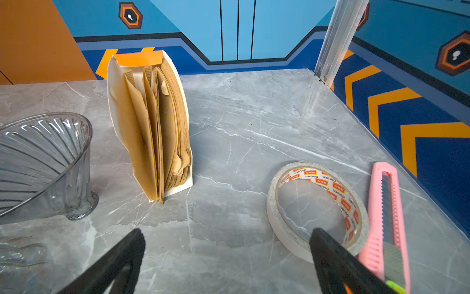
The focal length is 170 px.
If the arm carries something sideways from the tape roll seen at 297,170 to the pink utility knife seen at 384,253, which direction does it move across the picture, left or right?
Answer: Right
True or false: from the camera, it is false that the tape roll seen at 297,170 is left of the pink utility knife seen at 384,253?
Answer: False
